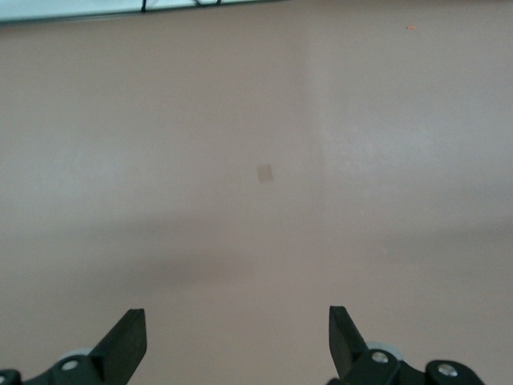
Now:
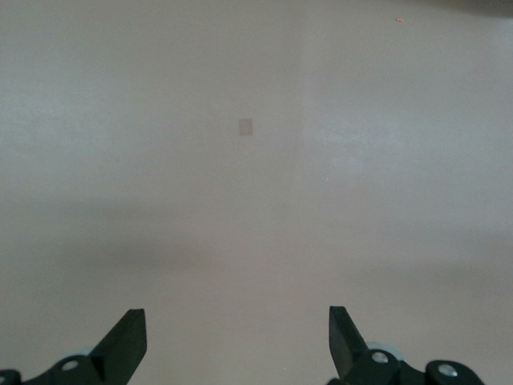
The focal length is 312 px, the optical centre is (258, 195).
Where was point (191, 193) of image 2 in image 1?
[220, 252]
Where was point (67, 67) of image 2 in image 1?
[78, 148]
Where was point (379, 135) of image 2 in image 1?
[411, 155]
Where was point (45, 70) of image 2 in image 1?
[58, 156]
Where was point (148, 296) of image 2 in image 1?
[194, 364]
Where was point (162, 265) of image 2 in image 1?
[203, 330]
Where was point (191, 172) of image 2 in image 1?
[217, 230]
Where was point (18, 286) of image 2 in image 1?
hidden
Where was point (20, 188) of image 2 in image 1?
[53, 275]
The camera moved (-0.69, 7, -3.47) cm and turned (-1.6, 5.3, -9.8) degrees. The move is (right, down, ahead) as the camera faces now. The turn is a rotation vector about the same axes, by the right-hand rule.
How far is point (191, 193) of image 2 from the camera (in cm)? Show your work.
Match in image 1: (220, 252)
Lens distortion: small
Without the rotation = (220, 252) rotated by (1.6, -5.3, 9.8) degrees = (182, 234)
Disparity in y = 234 - 193 = 41 px
Pixels from centre = 234 - 195 = 39 px
Depth = (focal length * move down - pixels from centre * move ahead) / disparity = (312 * 7 - 39 * (-3.47)) / 41 = (2184 - (-135.33)) / 41 = 2319.33 / 41 = 56.6 cm
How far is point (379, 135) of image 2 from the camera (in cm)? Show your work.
Match in image 1: (411, 155)
Lens distortion: small
Without the rotation = (411, 155) rotated by (1.6, -5.3, 9.8) degrees = (382, 171)
Disparity in y = 171 - 135 = 36 px
Pixels from centre = 171 - 195 = -24 px
Depth = (focal length * move down - pixels from centre * move ahead) / disparity = (312 * 7 - (-24) * (-3.47)) / 36 = (2184 - 83.28) / 36 = 2100.72 / 36 = 58.4 cm
